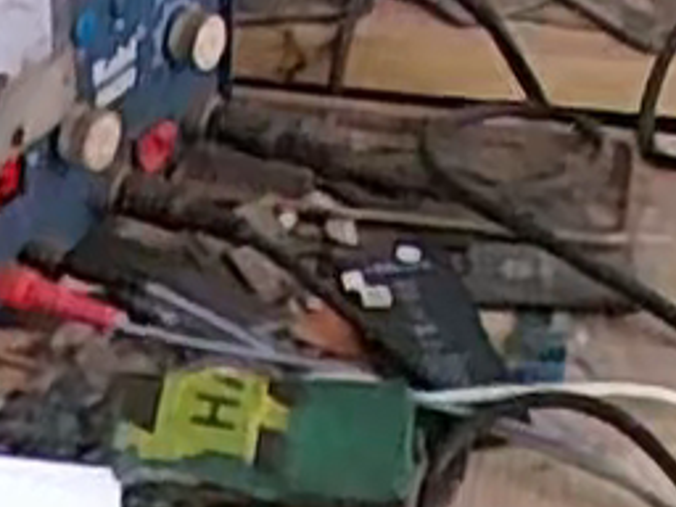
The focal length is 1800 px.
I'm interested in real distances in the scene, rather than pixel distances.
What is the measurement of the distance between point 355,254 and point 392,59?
7.22 inches

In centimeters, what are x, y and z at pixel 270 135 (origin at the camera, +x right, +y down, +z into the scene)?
(-2.4, -4.1, 63.8)

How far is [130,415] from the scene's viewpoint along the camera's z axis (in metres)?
0.49

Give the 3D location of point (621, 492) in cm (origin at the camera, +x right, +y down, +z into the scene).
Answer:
(7.7, 6.5, 51.7)

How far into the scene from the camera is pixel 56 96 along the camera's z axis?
1.759ft

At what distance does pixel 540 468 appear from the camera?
0.52m

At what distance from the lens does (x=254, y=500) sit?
493mm

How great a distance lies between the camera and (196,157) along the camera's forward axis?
62.5 cm

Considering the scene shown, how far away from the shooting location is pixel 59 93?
53.7cm

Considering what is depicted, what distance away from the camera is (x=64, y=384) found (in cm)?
55.0

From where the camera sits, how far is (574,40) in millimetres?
765

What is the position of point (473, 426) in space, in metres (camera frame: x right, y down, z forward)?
(0.038, 0.048, 0.524)

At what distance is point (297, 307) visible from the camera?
1.897 feet

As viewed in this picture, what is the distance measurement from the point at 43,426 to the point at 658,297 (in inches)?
7.82
